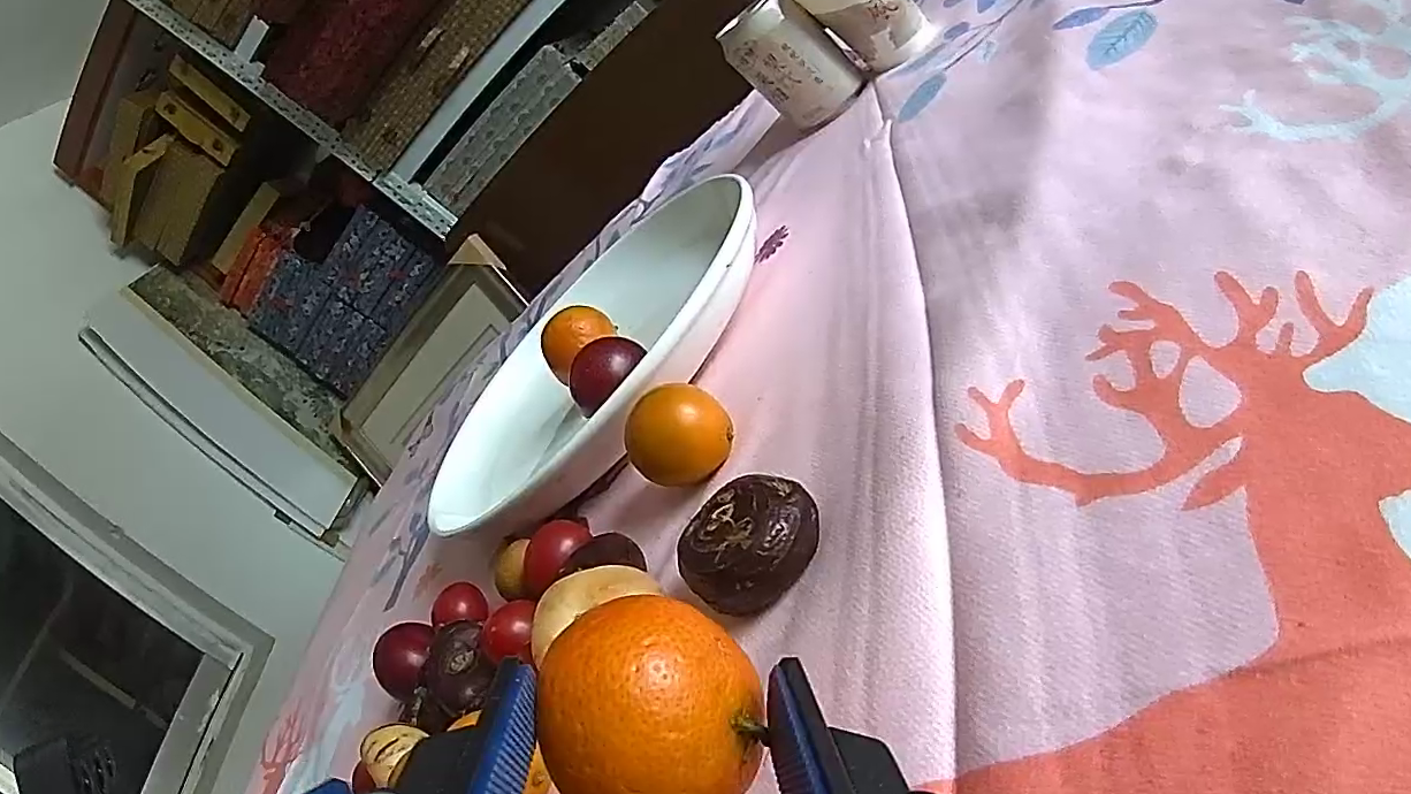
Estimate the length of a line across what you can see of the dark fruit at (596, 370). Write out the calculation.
Real size ≈ 3.4 cm
Endpoints: (573, 397), (625, 337)
Size in the image = √((625 - 573)² + (397 - 337)²) = 79 px
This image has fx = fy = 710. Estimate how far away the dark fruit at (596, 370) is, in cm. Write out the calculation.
Depth = focal length × real size / size in the image = 710 × 3.4 / 79 = 30.6 cm
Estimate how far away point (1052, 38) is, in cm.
21.8
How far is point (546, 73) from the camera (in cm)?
115.0
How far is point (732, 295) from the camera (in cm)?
29.3
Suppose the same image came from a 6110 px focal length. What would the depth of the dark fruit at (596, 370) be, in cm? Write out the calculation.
Depth = focal length × real size / size in the image = 6110 × 3.4 / 79 = 263.0 cm
